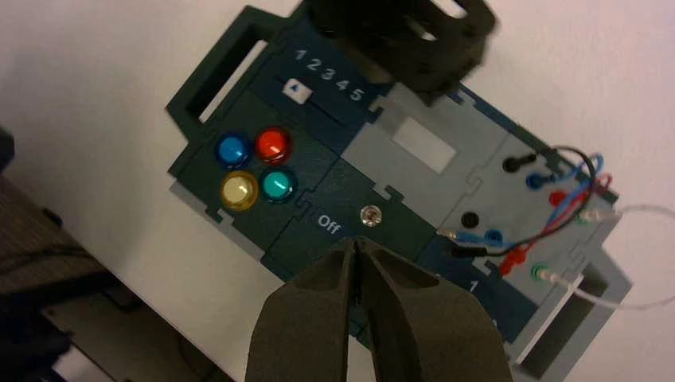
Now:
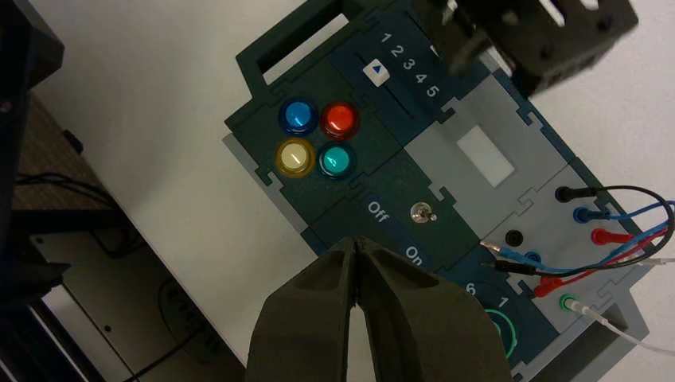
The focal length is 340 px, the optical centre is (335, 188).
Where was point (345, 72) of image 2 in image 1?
[268, 97]
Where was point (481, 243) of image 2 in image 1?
[437, 232]
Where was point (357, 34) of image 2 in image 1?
[273, 58]
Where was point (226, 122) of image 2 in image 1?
[170, 171]
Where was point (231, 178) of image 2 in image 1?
[201, 218]
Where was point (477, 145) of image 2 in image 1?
[413, 136]
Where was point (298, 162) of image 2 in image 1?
[243, 194]
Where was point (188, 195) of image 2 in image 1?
[165, 243]
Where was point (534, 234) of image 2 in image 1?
[489, 211]
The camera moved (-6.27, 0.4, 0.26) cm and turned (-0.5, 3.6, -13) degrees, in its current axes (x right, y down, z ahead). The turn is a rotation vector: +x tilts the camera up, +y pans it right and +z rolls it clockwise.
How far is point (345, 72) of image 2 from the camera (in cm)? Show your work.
In image 1: (268, 97)
Lens distortion: small
With the camera's turn undone = (268, 97) rotated by (0.5, -3.6, 13) degrees = (269, 77)
Parallax in x = 269 − 345 = -76 px
Pixels from centre = 269 − 335 = -66 px
Depth = (focal length × move right − pixels from centre × move ahead) / parallax = (340 × (-6.27) − (-66) × 0.26) / (-76) = (-2131.8 − (-17.16)) / (-76) = -2114.64 / (-76) = 27.8 cm
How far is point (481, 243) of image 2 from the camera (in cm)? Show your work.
In image 1: (437, 232)
Lens distortion: small
With the camera's turn undone = (437, 232) rotated by (0.5, -3.6, 13) degrees = (402, 247)
Parallax in x = 402 − 481 = -79 px
Pixels from centre = 402 − 335 = 67 px
Depth = (focal length × move right − pixels from centre × move ahead) / parallax = (340 × (-6.27) − 67 × 0.26) / (-79) = (-2131.8 − 17.42) / (-79) = -2149.22 / (-79) = 27.2 cm
